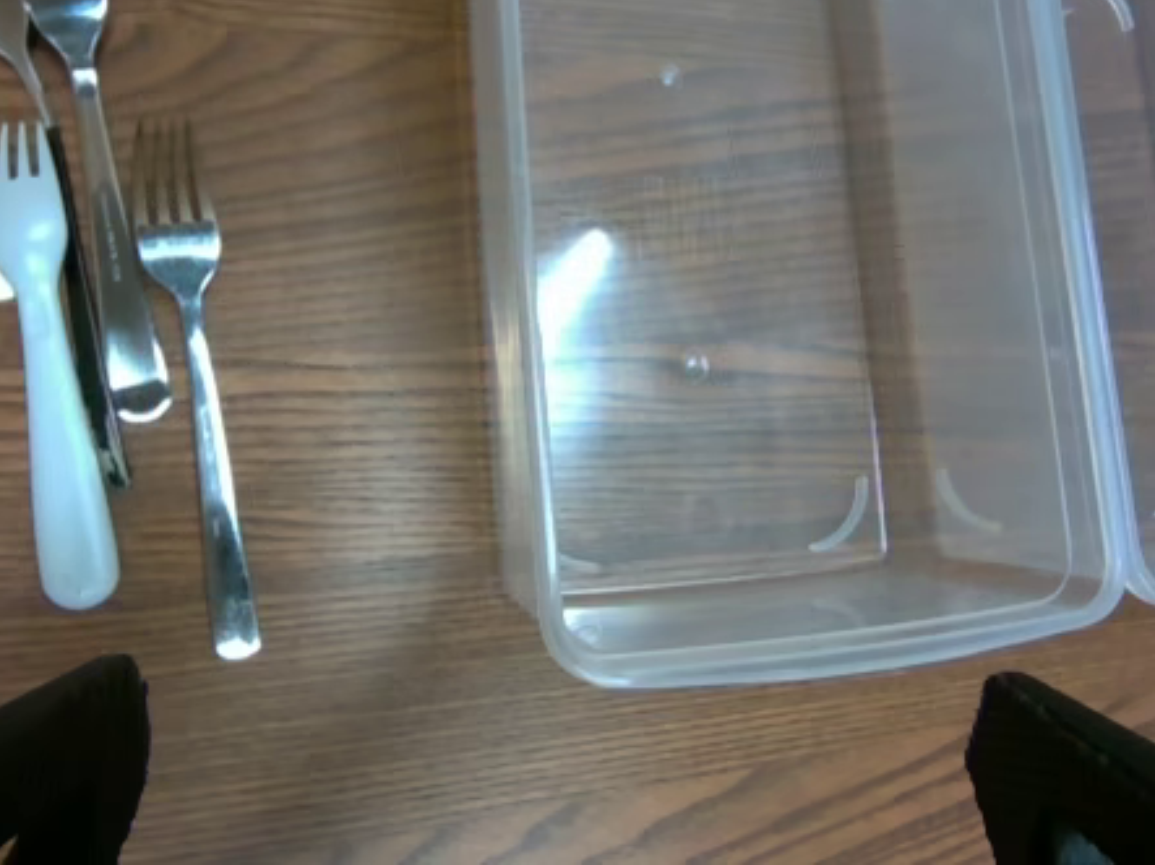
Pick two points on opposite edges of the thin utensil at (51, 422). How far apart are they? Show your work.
True size: about 15.8 cm
Edges: (5, 125), (81, 609)
Apparent size = sqrt((81 - 5)^2 + (609 - 125)^2) = 490 px
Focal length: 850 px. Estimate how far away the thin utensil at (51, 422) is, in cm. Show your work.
Depth = focal length * true size / apparent size = 850 * 15.8 / 490 = 27.4 cm
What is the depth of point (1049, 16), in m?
0.28
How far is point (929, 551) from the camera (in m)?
0.35
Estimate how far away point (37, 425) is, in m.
0.26
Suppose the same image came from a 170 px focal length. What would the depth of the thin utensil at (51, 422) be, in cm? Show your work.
Depth = focal length * true size / apparent size = 170 * 15.8 / 490 = 5.5 cm
